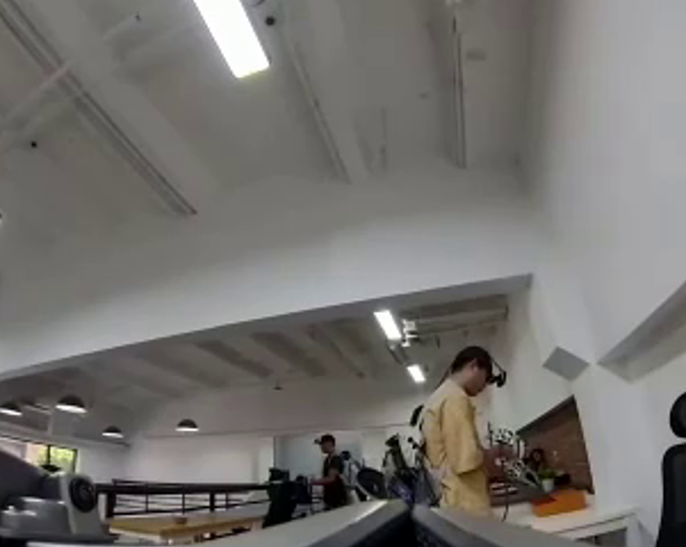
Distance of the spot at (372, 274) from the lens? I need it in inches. 94.3 inches.
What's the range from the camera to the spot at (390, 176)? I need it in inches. 111.6 inches.
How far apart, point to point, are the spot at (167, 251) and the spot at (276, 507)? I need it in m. 2.681 meters.
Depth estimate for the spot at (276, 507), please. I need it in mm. 2914 millimeters.
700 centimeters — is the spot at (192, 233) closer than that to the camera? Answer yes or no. Yes.
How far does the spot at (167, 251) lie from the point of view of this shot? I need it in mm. 3196 millimeters.
